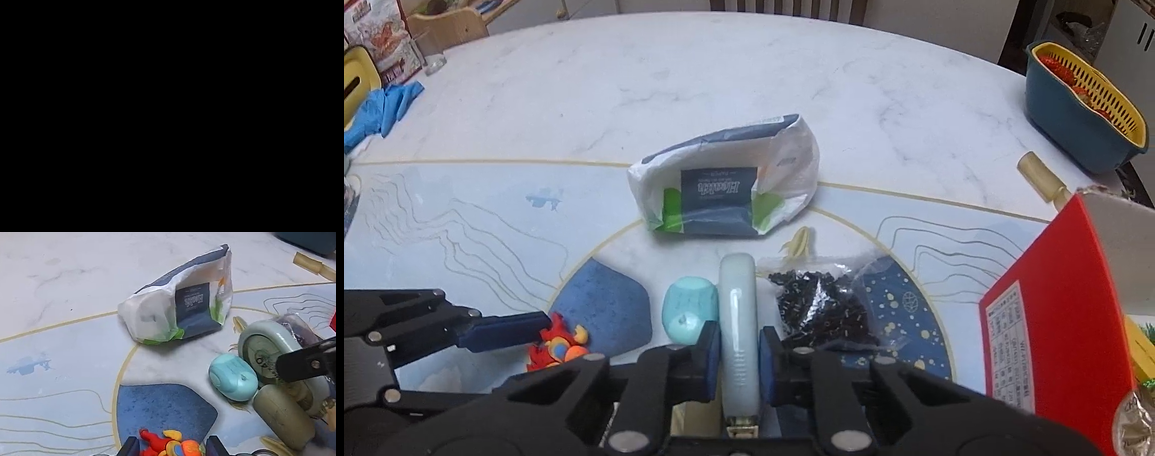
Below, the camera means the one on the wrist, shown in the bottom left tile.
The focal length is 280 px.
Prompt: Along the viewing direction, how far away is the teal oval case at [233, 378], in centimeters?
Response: 19.7 cm.

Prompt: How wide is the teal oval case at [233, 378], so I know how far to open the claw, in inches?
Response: 1.6 in.

